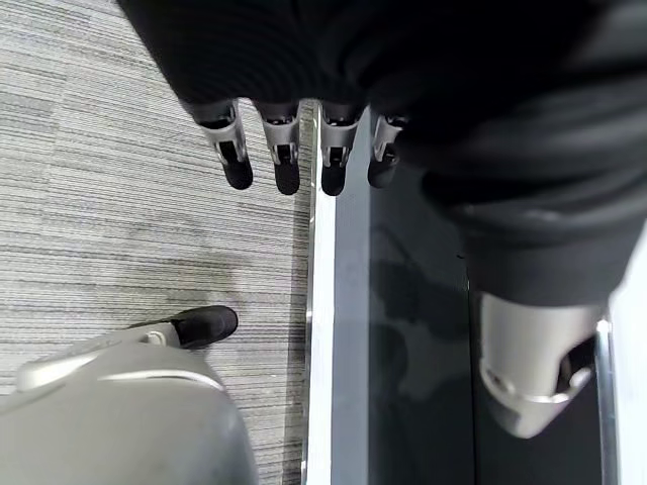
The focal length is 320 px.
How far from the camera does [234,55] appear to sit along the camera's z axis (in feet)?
0.264

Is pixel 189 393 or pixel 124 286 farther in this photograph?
pixel 124 286

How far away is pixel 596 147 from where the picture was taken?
0.057 m

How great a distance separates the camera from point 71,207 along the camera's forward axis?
20.90 inches

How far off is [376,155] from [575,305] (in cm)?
11.1

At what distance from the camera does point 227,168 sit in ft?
0.549

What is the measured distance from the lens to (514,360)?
12.1 cm

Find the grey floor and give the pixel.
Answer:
(112, 203)

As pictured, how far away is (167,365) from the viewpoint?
14.8 cm

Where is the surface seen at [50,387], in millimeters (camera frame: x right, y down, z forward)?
(-120, 54, 134)

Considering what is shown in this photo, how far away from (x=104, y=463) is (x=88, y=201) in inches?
23.59

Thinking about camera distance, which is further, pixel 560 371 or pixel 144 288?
pixel 144 288

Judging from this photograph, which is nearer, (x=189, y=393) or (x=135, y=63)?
(x=189, y=393)

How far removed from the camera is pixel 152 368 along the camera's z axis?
144mm

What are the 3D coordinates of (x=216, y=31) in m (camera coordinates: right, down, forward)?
(-0.027, -0.054, 0.075)

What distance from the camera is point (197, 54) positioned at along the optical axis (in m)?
0.082

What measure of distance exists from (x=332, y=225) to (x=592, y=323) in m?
0.437

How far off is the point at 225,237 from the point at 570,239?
0.601 metres
